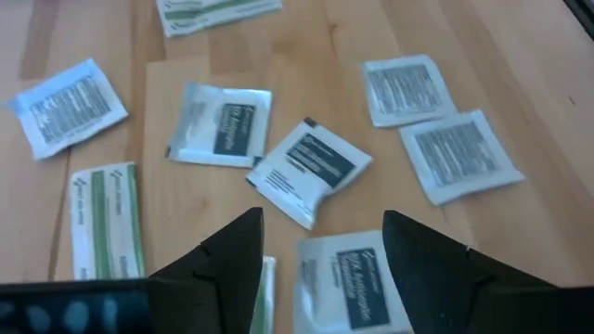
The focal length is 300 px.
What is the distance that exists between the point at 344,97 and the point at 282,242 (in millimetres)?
100

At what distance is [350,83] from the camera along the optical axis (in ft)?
0.656

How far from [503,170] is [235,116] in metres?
0.163

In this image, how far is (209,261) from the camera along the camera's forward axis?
0.067m

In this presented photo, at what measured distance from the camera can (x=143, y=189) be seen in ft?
0.559

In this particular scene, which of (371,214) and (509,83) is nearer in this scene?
(371,214)

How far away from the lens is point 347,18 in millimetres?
224

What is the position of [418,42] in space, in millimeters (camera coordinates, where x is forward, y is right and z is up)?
(214, 85, 91)

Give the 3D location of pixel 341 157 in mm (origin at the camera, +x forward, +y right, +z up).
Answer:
(176, 24, 7)

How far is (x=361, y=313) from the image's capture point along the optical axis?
0.145 m

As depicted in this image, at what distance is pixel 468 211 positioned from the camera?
165 mm

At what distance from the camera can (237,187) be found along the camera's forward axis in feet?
0.561

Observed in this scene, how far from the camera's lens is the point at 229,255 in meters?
0.070

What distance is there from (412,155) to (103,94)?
20.0 cm

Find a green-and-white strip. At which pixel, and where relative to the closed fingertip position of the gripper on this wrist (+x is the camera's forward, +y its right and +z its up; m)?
(105, 220), offset (0.053, -0.116, -0.009)

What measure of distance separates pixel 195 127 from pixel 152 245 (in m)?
0.073

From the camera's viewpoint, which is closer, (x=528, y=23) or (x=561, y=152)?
(x=561, y=152)
